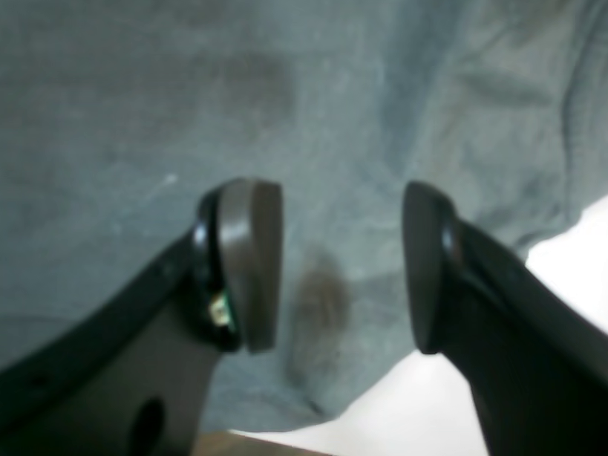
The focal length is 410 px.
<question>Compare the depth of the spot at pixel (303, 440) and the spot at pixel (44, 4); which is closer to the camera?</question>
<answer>The spot at pixel (44, 4)</answer>
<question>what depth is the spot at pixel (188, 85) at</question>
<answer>12.2 cm</answer>
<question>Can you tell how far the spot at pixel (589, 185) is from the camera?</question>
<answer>13.5 cm</answer>
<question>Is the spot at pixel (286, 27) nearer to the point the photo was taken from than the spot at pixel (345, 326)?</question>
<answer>Yep</answer>
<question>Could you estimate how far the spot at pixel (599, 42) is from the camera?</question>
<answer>12.1 cm</answer>
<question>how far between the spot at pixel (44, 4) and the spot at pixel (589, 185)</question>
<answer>18.5 cm</answer>
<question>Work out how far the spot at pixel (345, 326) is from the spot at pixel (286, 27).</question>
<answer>9.9 cm</answer>
